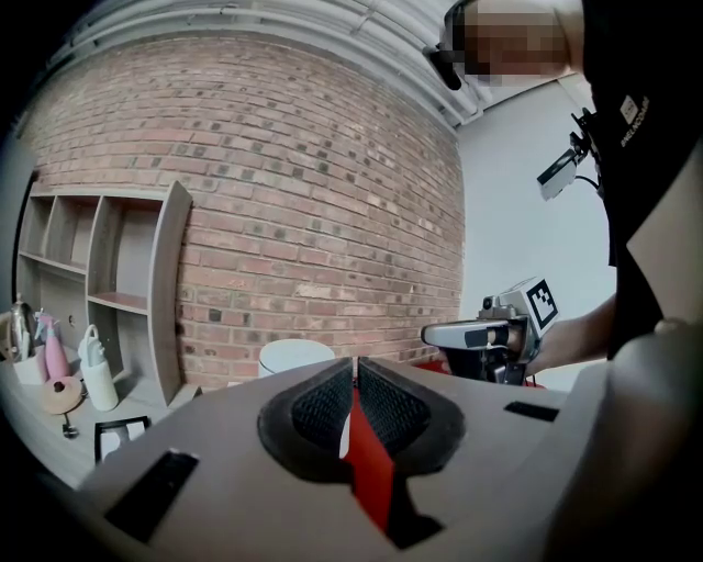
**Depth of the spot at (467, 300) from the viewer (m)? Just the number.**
1.003

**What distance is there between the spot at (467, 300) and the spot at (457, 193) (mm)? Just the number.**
768

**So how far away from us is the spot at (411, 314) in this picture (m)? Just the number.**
0.806

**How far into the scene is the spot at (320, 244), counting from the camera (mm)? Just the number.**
576

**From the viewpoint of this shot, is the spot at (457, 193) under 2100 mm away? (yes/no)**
yes

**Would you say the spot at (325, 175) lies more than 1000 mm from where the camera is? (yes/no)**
no

